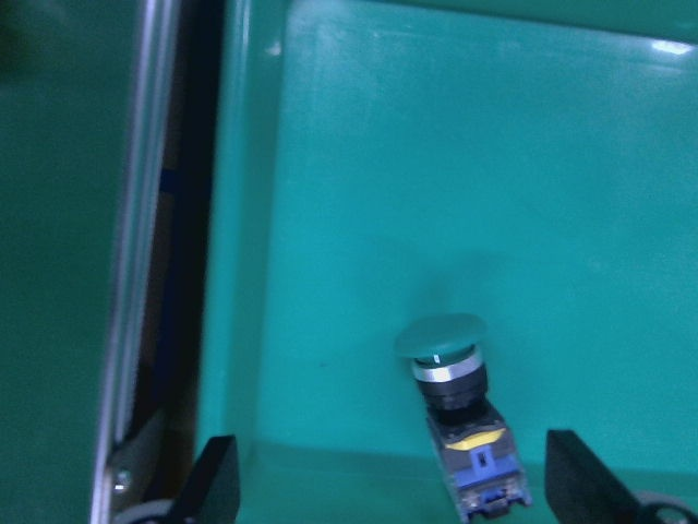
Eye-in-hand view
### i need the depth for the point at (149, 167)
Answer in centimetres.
Approximately 16 cm.

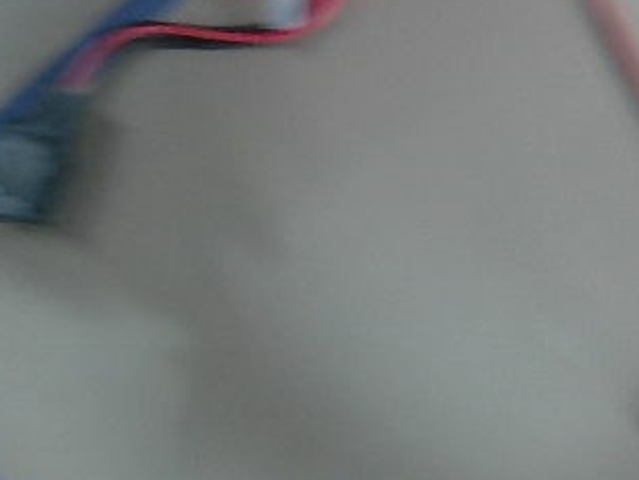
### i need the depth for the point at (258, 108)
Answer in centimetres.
Approximately 28 cm.

